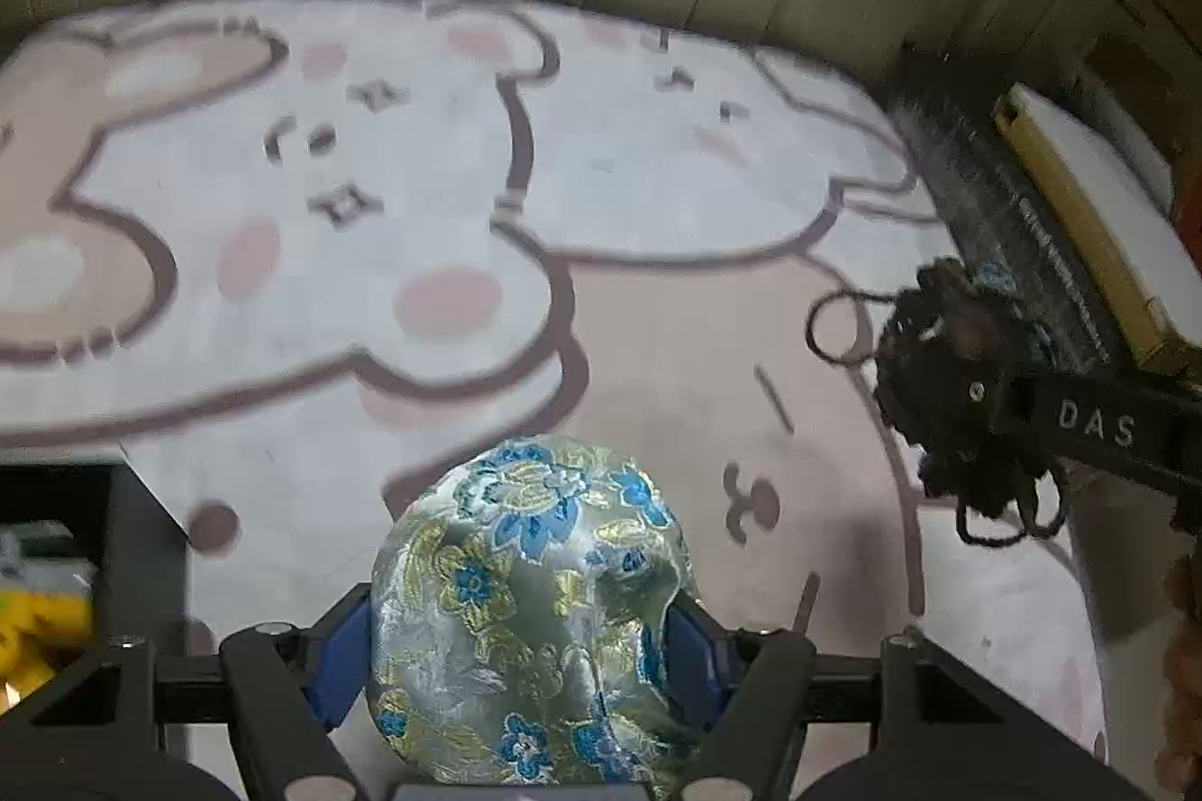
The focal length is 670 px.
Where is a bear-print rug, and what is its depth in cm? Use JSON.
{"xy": [341, 236], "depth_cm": 29.5}
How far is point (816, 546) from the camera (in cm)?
27.1
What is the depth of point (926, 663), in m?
0.081
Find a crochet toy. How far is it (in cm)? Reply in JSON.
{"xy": [962, 380], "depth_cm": 16.6}
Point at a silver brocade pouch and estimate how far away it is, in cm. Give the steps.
Pixel: (530, 596)
Edge pixels: (373, 606), (667, 614)
Apparent size = √((667 - 373)² + (614 - 606)²) = 294 px
Physical size ≈ 6.1 cm
Depth = focal length · physical size / apparent size = 670 · 6.1 / 294 = 13.9 cm
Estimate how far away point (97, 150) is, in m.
0.301
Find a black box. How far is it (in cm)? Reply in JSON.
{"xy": [147, 533], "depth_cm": 17.7}
